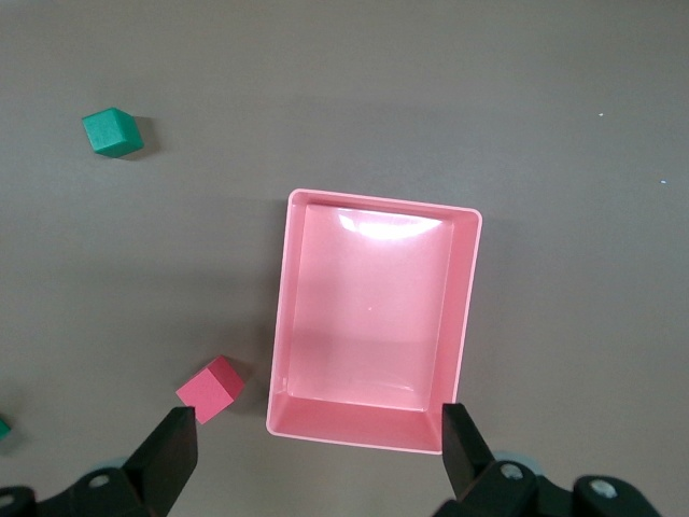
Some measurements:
the pink bin at (465, 296) range from camera (cm)	52.8
3D distance between the pink bin at (465, 296) and pixel (438, 407) (cm)	17.3
pixel (146, 386) z distance from camera (cm)	64.6
depth at pixel (438, 407) (cm)	58.7
